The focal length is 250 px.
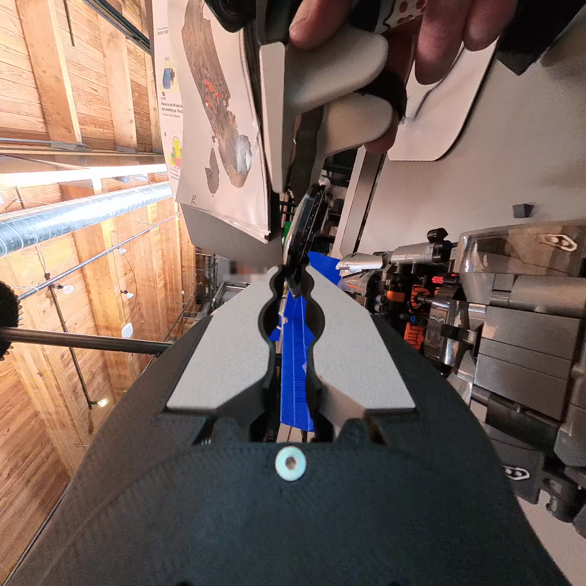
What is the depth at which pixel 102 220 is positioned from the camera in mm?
2585

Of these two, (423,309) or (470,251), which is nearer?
(470,251)

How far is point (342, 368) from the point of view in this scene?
0.241 feet

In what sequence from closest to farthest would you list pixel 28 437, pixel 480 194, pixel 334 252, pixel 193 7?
pixel 480 194 < pixel 193 7 < pixel 334 252 < pixel 28 437

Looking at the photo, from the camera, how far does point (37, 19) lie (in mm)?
2306

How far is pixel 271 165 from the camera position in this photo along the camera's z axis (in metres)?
0.133

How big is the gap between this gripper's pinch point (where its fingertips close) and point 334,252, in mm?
483

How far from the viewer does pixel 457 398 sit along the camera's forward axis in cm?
6.5

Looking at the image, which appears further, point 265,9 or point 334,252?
point 334,252

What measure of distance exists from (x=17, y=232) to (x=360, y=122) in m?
2.543

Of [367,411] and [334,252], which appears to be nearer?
[367,411]

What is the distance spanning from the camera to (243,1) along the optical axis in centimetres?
17.4

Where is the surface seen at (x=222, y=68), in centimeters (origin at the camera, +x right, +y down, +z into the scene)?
(-6.8, -21.6, 23.6)

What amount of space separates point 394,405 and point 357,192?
515 mm

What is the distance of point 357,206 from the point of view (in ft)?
1.629

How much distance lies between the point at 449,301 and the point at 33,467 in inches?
193.86

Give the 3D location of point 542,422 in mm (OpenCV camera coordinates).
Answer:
(102, 53, 100)

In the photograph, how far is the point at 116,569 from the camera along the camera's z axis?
0.123ft

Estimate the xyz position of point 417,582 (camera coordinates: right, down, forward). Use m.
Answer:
(0.018, 0.043, 0.036)

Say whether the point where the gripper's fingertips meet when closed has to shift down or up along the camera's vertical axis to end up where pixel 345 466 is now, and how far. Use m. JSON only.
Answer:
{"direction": "down", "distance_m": 0.050}

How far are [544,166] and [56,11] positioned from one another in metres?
4.686

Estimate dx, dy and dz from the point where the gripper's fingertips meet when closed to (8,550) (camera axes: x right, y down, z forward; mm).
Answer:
(-3327, 3022, 2723)

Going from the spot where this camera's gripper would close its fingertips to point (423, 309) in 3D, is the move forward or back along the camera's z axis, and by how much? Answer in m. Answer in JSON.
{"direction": "forward", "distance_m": 0.043}

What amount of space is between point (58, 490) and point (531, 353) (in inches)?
222.45

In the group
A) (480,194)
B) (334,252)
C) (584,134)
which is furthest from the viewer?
(334,252)

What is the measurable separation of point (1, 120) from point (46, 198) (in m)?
0.722

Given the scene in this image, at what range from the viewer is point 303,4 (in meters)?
0.107
